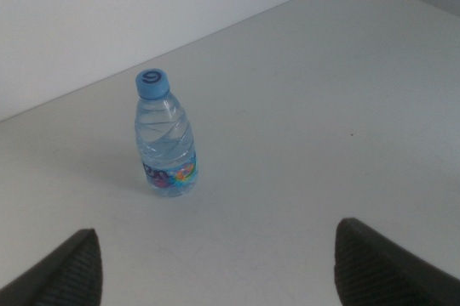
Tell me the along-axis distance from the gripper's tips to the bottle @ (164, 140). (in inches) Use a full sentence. Depth-wise, along the approach, the bottle @ (164, 140) lies in front of the fingers by 12 in.
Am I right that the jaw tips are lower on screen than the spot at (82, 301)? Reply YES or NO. NO.
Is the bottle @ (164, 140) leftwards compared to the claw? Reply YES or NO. YES
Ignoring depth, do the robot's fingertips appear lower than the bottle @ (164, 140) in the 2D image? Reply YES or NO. YES.
